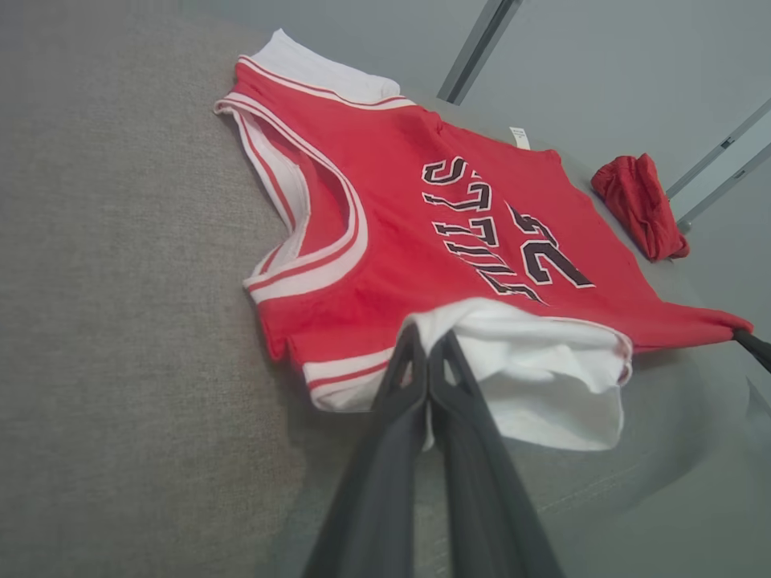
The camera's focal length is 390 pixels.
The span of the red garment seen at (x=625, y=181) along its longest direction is 0.149 meters.
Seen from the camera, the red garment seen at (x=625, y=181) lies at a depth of 0.523 meters.
